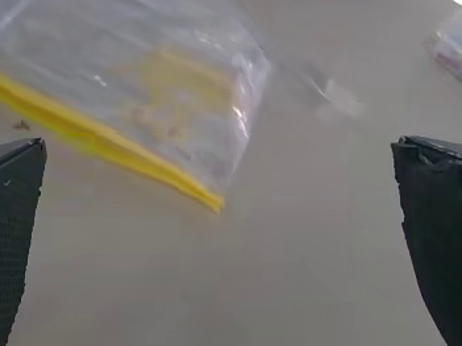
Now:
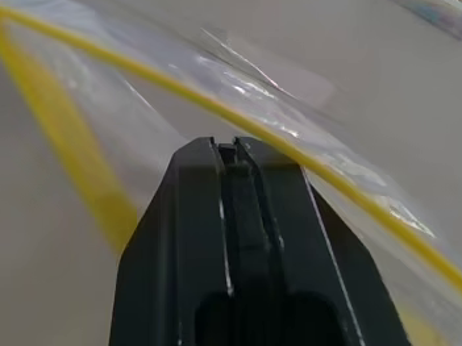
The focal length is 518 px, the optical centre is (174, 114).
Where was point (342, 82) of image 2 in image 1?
[379, 110]
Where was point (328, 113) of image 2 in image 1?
[358, 124]
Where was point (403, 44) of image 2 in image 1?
[444, 102]
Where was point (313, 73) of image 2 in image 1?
[357, 98]
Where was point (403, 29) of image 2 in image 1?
[448, 92]
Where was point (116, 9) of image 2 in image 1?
[220, 21]
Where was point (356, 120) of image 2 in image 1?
[379, 135]
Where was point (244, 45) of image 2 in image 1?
[308, 66]
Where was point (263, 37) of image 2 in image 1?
[325, 66]
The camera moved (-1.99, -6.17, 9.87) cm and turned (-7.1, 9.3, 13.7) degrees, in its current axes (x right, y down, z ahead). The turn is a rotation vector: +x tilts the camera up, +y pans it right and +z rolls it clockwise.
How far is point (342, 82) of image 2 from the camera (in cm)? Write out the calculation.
Same point in image 1: (379, 110)
Lens distortion: small
Corrected for the turn = (379, 110) rotated by (7.1, -9.3, -13.7) degrees = (276, 10)
Disparity in y = 10 - 82 = -72 px
Pixels from centre = 10 - 114 = -104 px
Depth = (focal length * move down - pixels from centre * move ahead) / disparity = (518 * (-6.17) - (-104) * 9.87) / (-72) = (-3196.06 - (-1026.48)) / (-72) = -2169.58 / (-72) = 30.1 cm
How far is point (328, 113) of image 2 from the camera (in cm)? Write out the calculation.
Same point in image 1: (358, 124)
Lens distortion: small
Corrected for the turn = (358, 124) rotated by (7.1, -9.3, -13.7) degrees = (259, 28)
Disparity in y = 28 - 113 = -85 px
Pixels from centre = 28 - 114 = -86 px
Depth = (focal length * move down - pixels from centre * move ahead) / disparity = (518 * (-6.17) - (-86) * 9.87) / (-85) = (-3196.06 - (-848.82)) / (-85) = -2347.24 / (-85) = 27.6 cm
